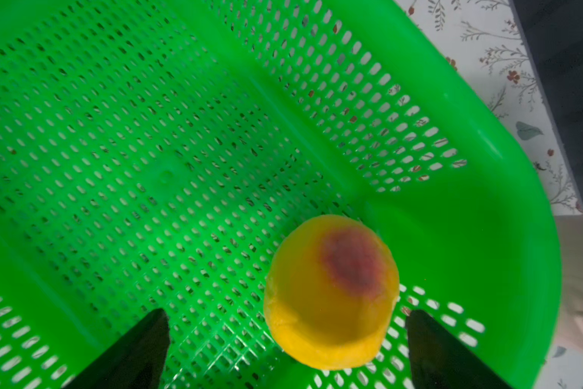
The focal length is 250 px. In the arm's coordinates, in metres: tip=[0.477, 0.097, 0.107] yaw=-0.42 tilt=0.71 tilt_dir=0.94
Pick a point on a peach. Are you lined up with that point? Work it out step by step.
Peach: pixel (332, 294)
Where the gripper would land if lowered straight down: (282, 307)
Offset right in the picture ~ 0.021 m
Offset up in the picture ~ 0.007 m
Picture right, in the arm's axes = (cos(yaw), sin(yaw)) = (cos(-0.42), sin(-0.42)) = (0.913, -0.408)
Picture up, in the arm's axes = (-sin(yaw), cos(yaw)) = (0.408, 0.913)
Move = offset right * picture right + offset up * picture up = 0.021 * (0.913, -0.408) + 0.007 * (0.408, 0.913) = (0.022, -0.002) m
Target = tip + move = (0.477, 0.097) + (0.022, -0.002) = (0.499, 0.095) m
Length of the move = sqrt(0.022**2 + (-0.002)**2) = 0.022 m
Lined up (within 0.02 m)? 0.022 >= 0.02, so no
